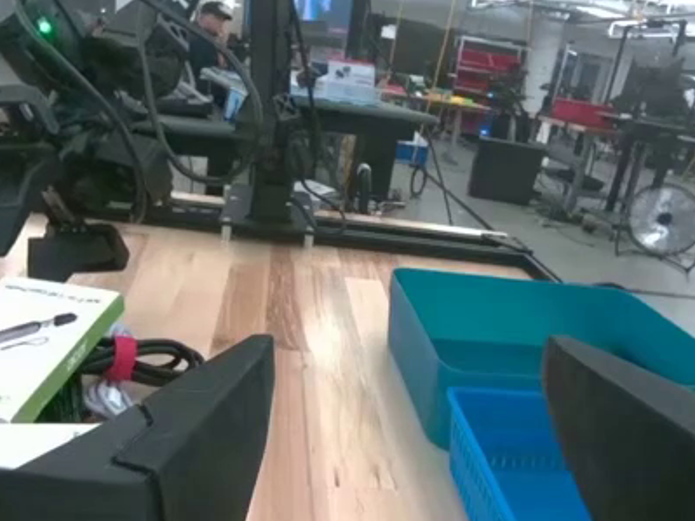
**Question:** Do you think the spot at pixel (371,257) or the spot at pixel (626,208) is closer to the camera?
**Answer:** the spot at pixel (371,257)

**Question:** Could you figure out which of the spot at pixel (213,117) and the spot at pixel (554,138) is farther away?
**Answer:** the spot at pixel (554,138)

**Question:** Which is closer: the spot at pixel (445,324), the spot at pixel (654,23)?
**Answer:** the spot at pixel (445,324)

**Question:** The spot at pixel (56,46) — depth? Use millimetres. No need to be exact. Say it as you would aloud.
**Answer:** four hundred twenty-one millimetres

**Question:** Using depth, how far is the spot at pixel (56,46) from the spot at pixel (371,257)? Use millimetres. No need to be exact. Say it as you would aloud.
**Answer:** four hundred thirty-nine millimetres

